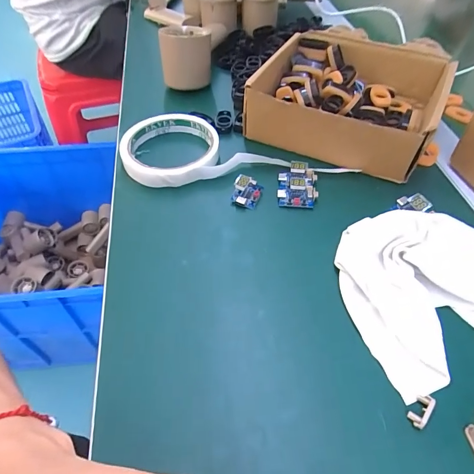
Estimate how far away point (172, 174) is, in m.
0.330
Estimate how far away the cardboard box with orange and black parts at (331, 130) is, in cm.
35.7
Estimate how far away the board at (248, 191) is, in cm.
30.9
